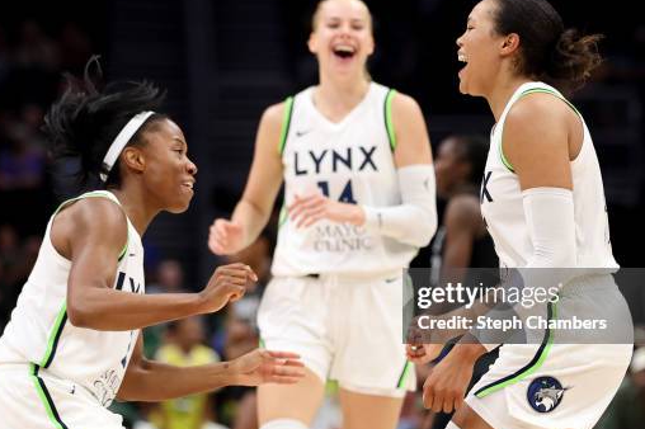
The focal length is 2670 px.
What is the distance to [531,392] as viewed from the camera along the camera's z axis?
7.93 m

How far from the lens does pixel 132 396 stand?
9393mm

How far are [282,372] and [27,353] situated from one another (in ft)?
3.54

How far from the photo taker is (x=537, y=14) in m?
8.46

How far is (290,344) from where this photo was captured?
10.9 meters

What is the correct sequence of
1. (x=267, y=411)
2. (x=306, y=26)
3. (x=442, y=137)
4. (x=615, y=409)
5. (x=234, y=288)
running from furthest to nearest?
1. (x=306, y=26)
2. (x=442, y=137)
3. (x=615, y=409)
4. (x=267, y=411)
5. (x=234, y=288)

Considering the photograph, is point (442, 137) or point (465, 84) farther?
point (442, 137)

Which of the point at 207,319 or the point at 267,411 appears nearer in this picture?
the point at 267,411

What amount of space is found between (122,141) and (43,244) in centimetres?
59

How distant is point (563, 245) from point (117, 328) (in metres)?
1.36

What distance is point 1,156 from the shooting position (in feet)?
87.2

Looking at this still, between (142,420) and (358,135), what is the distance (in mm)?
8375

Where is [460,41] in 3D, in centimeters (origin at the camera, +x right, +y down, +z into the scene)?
(45, -57, 877)

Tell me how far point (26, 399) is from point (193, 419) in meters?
10.7

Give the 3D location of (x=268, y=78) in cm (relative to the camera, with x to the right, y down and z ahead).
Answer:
(-59, -149, 2914)

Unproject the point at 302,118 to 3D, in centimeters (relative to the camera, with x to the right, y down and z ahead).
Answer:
(-8, -41, 1151)

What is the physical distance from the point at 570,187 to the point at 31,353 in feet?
5.79

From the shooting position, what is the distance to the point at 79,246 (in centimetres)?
818

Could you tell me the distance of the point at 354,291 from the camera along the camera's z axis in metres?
11.1

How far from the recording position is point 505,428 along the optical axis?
7.97 metres

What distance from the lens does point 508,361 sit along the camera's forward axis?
810 cm

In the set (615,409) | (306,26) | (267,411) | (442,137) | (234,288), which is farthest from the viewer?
(306,26)
